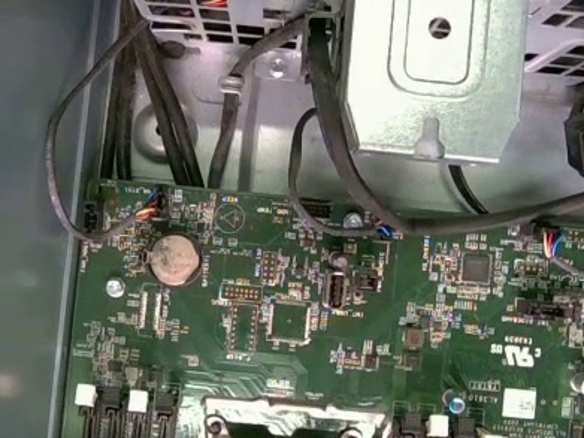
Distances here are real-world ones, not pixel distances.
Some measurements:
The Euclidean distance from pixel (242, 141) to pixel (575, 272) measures 14.4 cm.
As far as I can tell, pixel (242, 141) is 25.8 cm from the camera.
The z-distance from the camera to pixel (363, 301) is 24.4 cm.
